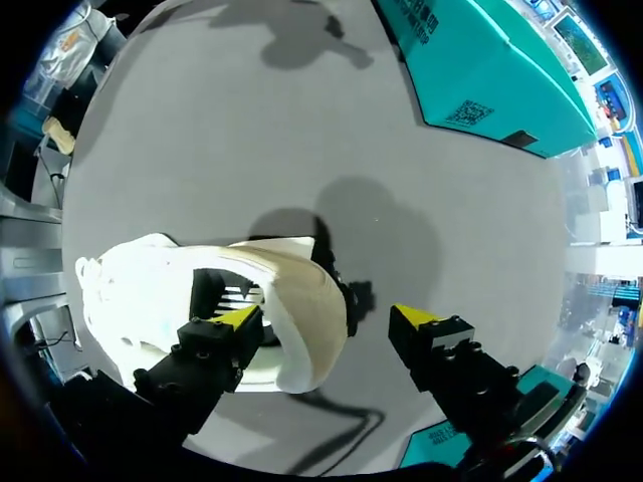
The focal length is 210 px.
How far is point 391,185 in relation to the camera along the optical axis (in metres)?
0.187

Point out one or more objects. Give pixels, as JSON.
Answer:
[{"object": "sneaker", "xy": [152, 272]}]

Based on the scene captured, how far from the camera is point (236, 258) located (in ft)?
0.316

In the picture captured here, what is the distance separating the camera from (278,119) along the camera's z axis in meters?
0.184

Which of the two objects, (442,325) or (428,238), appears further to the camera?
(428,238)

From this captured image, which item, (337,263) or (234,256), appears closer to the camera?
(234,256)

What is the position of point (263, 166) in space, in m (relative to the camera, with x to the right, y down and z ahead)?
(-0.056, -0.059, 0.181)

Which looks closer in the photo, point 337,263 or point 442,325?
point 442,325

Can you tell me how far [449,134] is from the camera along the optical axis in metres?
0.195

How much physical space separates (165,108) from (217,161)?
13.0 cm

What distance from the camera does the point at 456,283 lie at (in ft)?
0.611

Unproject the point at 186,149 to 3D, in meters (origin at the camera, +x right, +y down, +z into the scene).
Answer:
(-0.147, -0.086, 0.177)

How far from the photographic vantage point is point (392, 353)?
0.179 m

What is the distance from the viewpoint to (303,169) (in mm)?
183

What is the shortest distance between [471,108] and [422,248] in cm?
14.9

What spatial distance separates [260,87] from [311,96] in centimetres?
5.9

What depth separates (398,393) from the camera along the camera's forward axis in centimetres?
17.7

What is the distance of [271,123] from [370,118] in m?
0.097
